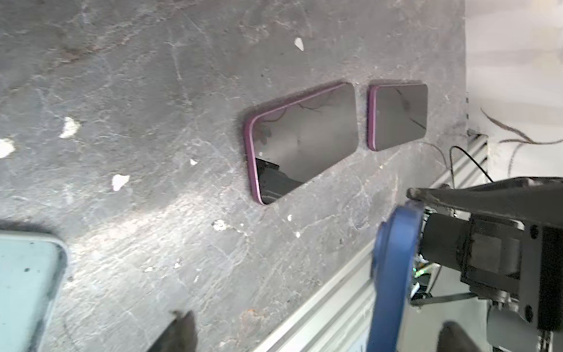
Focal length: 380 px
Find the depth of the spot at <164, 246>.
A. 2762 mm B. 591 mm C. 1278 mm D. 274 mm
D
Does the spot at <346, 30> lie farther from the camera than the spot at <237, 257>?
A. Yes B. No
A
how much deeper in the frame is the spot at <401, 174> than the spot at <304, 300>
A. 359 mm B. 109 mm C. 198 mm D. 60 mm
B
